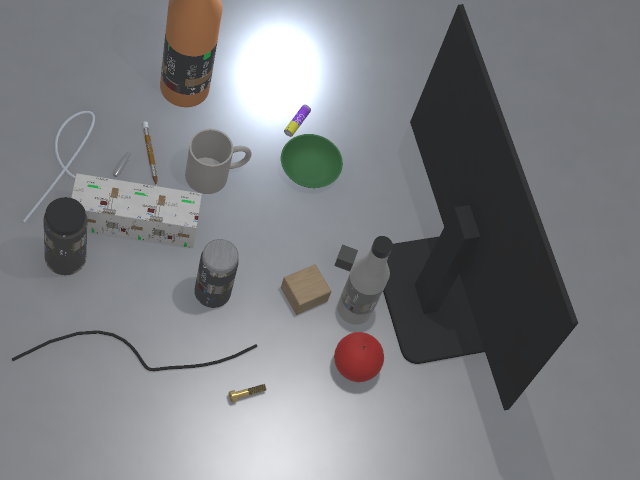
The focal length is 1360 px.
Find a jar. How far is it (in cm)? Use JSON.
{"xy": [65, 236], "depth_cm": 208.8}
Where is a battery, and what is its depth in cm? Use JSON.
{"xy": [297, 120], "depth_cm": 239.6}
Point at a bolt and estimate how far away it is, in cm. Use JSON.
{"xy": [246, 392], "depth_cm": 214.7}
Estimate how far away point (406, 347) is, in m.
2.235
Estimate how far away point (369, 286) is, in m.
2.126
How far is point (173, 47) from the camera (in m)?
2.254
